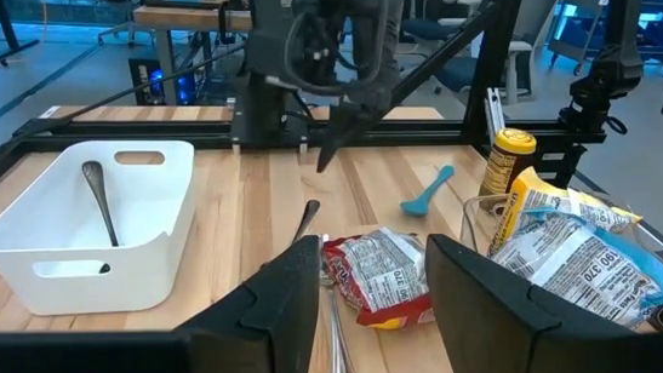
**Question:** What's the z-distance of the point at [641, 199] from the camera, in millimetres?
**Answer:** about 2186 mm

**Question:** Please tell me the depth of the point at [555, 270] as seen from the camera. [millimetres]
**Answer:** about 286 mm

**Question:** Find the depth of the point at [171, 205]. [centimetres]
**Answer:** about 49.8 cm

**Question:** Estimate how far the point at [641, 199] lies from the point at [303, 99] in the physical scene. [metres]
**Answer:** about 2.345 m

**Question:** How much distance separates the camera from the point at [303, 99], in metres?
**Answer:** about 0.753 m

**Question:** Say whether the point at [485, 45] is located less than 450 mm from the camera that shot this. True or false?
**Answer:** false

